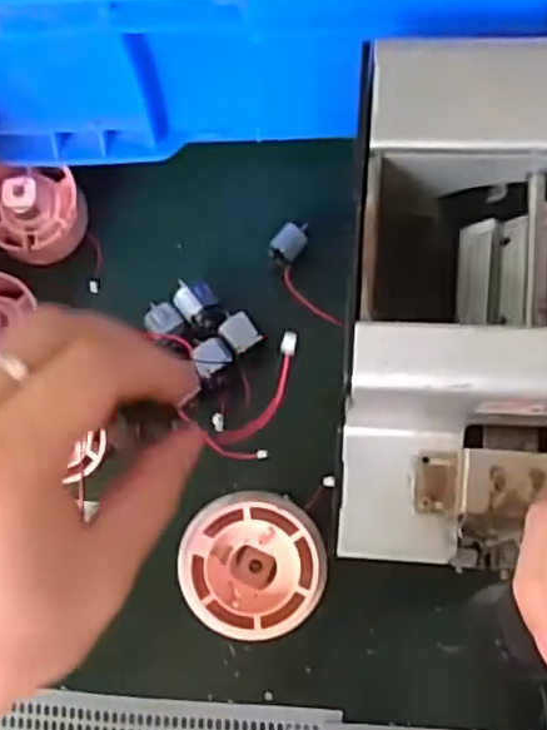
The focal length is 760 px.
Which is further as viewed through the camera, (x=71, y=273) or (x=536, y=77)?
(x=71, y=273)

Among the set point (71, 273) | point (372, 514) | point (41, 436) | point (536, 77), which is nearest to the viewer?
point (41, 436)

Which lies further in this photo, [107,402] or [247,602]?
[247,602]

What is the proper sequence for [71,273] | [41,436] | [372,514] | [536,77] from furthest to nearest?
[71,273]
[372,514]
[536,77]
[41,436]

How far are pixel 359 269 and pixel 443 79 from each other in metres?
0.071

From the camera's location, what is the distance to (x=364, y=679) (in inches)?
14.60

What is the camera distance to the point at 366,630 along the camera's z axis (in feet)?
1.239

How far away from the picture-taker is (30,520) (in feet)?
0.638

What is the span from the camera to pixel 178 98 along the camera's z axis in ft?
1.293

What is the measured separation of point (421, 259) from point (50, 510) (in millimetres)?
229

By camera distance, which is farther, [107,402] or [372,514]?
[372,514]

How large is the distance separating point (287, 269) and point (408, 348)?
160mm

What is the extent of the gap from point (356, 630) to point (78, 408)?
0.233 metres

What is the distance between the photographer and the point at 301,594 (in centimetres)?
30.1

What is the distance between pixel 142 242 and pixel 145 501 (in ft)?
0.755

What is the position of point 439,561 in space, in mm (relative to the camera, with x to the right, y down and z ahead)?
(68, 81, 305)

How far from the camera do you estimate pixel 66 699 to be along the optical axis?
35.7 cm

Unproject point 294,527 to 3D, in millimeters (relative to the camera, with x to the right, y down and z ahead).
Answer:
(9, 68, 308)

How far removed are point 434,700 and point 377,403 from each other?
0.163 meters

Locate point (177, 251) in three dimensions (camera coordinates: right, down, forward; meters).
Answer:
(-0.054, -0.059, 0.436)

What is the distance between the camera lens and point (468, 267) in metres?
0.305

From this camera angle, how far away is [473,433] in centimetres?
32.0

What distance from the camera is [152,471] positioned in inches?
9.34
